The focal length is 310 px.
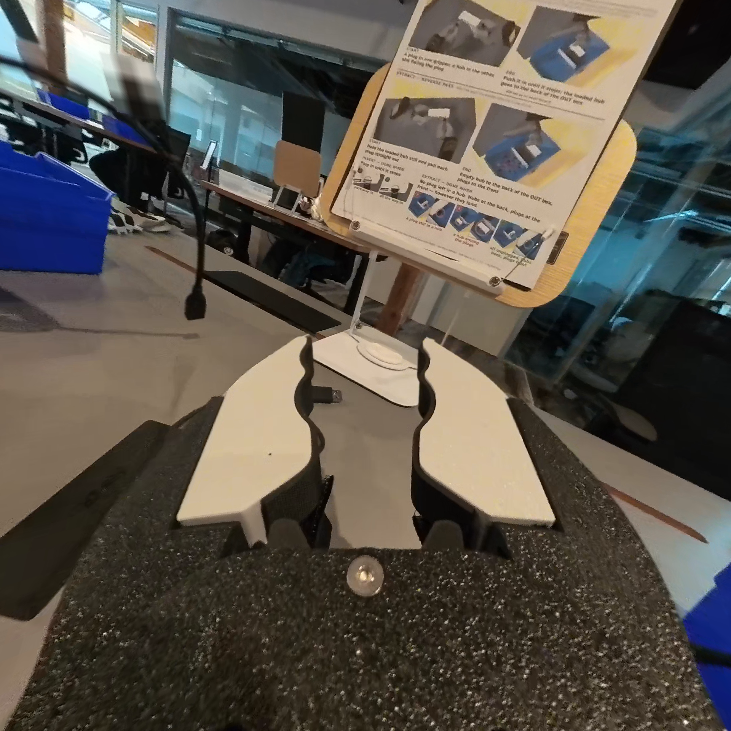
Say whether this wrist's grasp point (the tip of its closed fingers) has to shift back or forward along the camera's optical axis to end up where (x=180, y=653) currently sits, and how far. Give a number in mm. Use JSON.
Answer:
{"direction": "back", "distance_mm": 102}

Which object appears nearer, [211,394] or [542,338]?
[211,394]

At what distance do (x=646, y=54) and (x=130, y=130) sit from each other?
355.6 cm

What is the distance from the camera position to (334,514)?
20.6 cm

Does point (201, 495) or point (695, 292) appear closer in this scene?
point (201, 495)

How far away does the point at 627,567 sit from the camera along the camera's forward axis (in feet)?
0.174

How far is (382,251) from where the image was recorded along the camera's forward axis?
418 millimetres

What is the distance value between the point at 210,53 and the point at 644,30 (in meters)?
5.899

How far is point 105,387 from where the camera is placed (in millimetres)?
233

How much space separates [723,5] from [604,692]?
4.111m

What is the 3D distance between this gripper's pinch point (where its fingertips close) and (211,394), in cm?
18.7

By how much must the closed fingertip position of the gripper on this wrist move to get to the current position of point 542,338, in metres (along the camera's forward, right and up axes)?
(3.396, 2.040, 0.304)

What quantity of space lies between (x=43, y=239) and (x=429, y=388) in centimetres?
46.4

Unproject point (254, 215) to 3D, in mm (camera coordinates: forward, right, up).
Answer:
(1989, -722, 971)

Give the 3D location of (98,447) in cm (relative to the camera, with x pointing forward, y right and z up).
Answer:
(18.8, -16.4, -5.1)

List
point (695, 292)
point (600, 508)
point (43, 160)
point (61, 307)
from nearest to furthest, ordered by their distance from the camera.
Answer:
point (600, 508) < point (61, 307) < point (43, 160) < point (695, 292)

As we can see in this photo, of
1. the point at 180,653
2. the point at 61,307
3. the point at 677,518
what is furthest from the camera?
the point at 677,518

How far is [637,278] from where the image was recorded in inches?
123.91

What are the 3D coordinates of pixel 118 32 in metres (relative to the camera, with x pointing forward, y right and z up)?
(4.501, -3.618, 4.886)

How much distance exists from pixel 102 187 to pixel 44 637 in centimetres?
45.5

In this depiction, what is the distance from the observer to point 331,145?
3833 millimetres

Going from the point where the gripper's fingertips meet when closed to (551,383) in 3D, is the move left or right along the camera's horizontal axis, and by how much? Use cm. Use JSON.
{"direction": "right", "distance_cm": 205.3}

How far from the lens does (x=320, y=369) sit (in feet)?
1.240

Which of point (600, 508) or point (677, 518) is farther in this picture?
point (677, 518)

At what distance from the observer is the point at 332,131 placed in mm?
3796

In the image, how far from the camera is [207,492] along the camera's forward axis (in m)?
0.065

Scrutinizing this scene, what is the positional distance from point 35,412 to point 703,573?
560 mm
